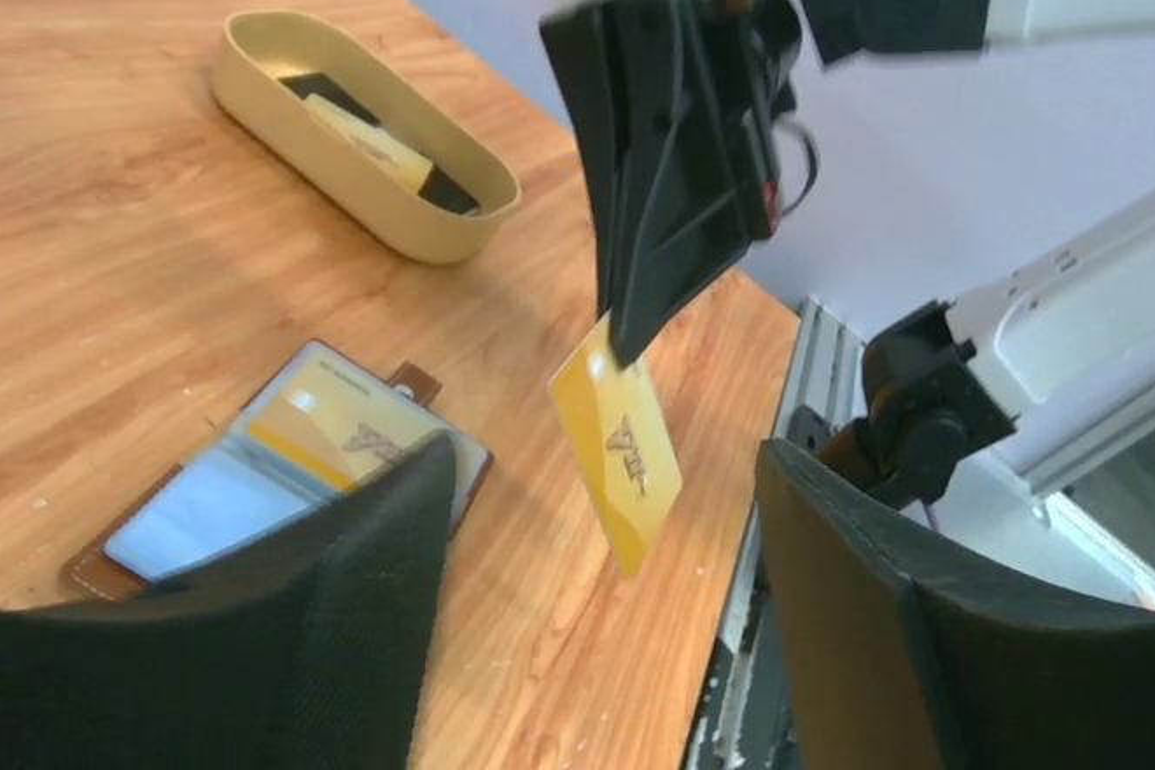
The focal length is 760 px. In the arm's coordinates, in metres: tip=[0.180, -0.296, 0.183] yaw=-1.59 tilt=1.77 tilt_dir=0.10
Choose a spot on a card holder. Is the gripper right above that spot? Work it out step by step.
Card holder: pixel (91, 573)
Going straight down, the gripper lands: below the image
Offset right in the image ≈ -0.094 m
Offset up in the image ≈ 0.031 m
Image right, in the arm's axes = (cos(yaw), sin(yaw)) = (cos(-1.59), sin(-1.59)) = (-0.019, -1.000)
Image up, in the arm's axes = (-sin(yaw), cos(yaw)) = (1.000, -0.019)
Move = offset right * image right + offset up * image up = -0.094 * (-0.019, -1.000) + 0.031 * (1.000, -0.019) = (0.033, 0.093) m
Goal = tip + move = (0.180, -0.296) + (0.033, 0.093) = (0.213, -0.203) m
Distance to move = sqrt(0.033^2 + 0.093^2) = 0.099 m
Lined up (within 0.02 m)? 0.099 >= 0.02, so no
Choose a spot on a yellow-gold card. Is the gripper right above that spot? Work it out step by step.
Yellow-gold card: pixel (613, 420)
Going straight down, the gripper lands: below the image
Offset right in the image ≈ 0.032 m
Offset up in the image ≈ 0.082 m
Image right, in the arm's axes = (cos(yaw), sin(yaw)) = (cos(-1.59), sin(-1.59)) = (-0.019, -1.000)
Image up, in the arm's axes = (-sin(yaw), cos(yaw)) = (1.000, -0.019)
Move = offset right * image right + offset up * image up = 0.032 * (-0.019, -1.000) + 0.082 * (1.000, -0.019) = (0.081, -0.034) m
Goal = tip + move = (0.180, -0.296) + (0.081, -0.034) = (0.261, -0.330) m
Distance to move = sqrt(0.081^2 + (-0.034)^2) = 0.088 m
Lined up (within 0.02 m)? 0.088 >= 0.02, so no
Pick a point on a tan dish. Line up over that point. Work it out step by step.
Tan dish: pixel (277, 44)
Going straight down, the gripper lands: below the image
Offset right in the image ≈ -0.178 m
Offset up in the image ≈ 0.388 m
Image right, in the arm's axes = (cos(yaw), sin(yaw)) = (cos(-1.59), sin(-1.59)) = (-0.019, -1.000)
Image up, in the arm's axes = (-sin(yaw), cos(yaw)) = (1.000, -0.019)
Move = offset right * image right + offset up * image up = -0.178 * (-0.019, -1.000) + 0.388 * (1.000, -0.019) = (0.391, 0.171) m
Goal = tip + move = (0.180, -0.296) + (0.391, 0.171) = (0.571, -0.125) m
Distance to move = sqrt(0.391^2 + 0.171^2) = 0.427 m
Lined up before moving (within 0.02 m)? 0.427 >= 0.02, so no
